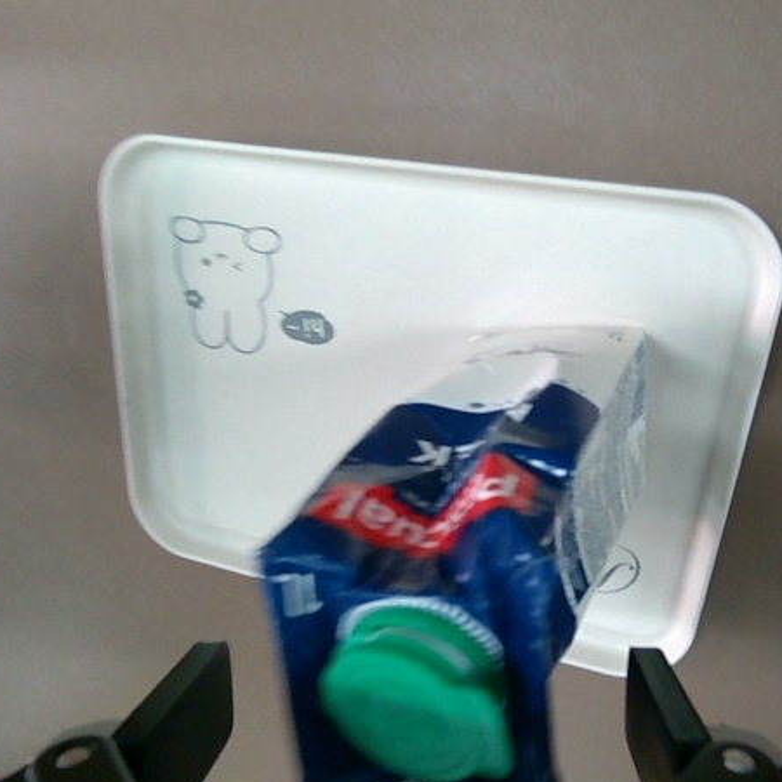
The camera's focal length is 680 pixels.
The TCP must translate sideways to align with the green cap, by 0.1cm to the left.
